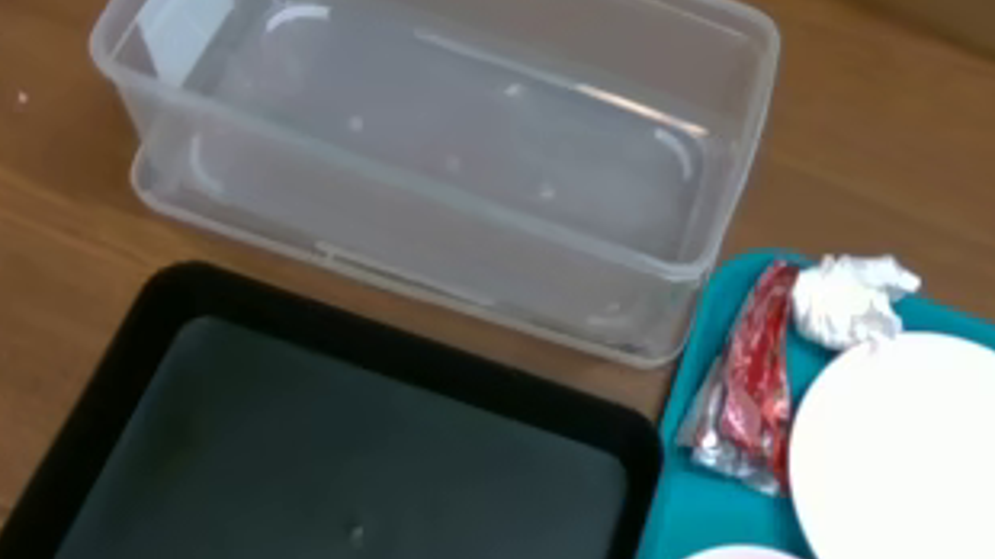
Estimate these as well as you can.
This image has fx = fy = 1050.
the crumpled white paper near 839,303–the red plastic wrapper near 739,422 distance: 98 millimeters
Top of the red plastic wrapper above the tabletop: 30 millimeters
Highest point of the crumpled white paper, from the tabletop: 45 millimeters
